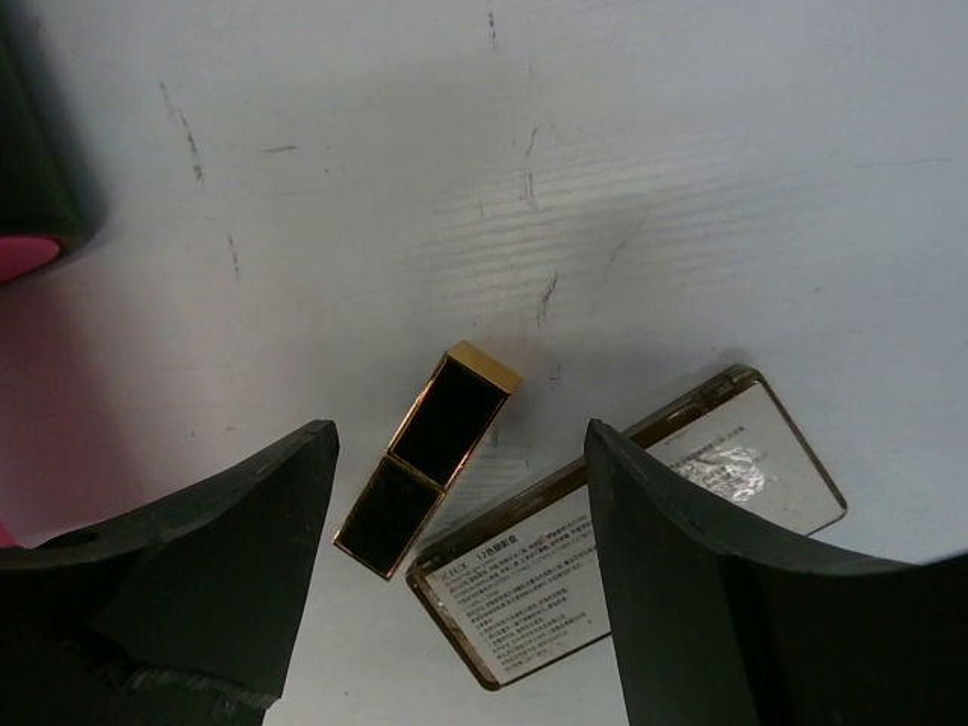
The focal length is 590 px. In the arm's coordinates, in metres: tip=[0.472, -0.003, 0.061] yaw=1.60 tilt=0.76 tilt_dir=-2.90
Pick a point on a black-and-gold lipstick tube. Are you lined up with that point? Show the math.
Black-and-gold lipstick tube: at (427, 459)
Spot straight below the gripper: (478, 418)
Error right in the picture: about -0.015 m
Error up in the picture: about -0.013 m
Picture right, in the arm's axes = (cos(yaw), sin(yaw)) = (cos(1.60), sin(1.60)) = (-0.029, 1.000)
Picture up, in the arm's axes = (-sin(yaw), cos(yaw)) = (-1.000, -0.029)
Move = error right * picture right + error up * picture up = -0.015 * (-0.029, 1.000) + (-0.013) * (-1.000, -0.029) = (0.013, -0.015) m
Target = tip + move = (0.472, -0.003) + (0.013, -0.015) = (0.485, -0.018) m
Distance to move = sqrt(0.013^2 + (-0.015)^2) = 0.01985 m
Lined up (within 0.02 m)? 0.01985 < 0.02, so yes
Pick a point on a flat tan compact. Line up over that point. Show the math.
Flat tan compact: at (522, 593)
Spot straight below the gripper: (478, 418)
Error right in the picture: about 0.011 m
Error up in the picture: about -0.059 m
Picture right, in the arm's axes = (cos(yaw), sin(yaw)) = (cos(1.60), sin(1.60)) = (-0.029, 1.000)
Picture up, in the arm's axes = (-sin(yaw), cos(yaw)) = (-1.000, -0.029)
Move = error right * picture right + error up * picture up = 0.011 * (-0.029, 1.000) + (-0.059) * (-1.000, -0.029) = (0.059, 0.013) m
Target = tip + move = (0.472, -0.003) + (0.059, 0.013) = (0.531, 0.010) m
Distance to move = sqrt(0.059^2 + 0.013^2) = 0.060 m
Lined up to begin with (within 0.02 m)? 0.060 >= 0.02, so no
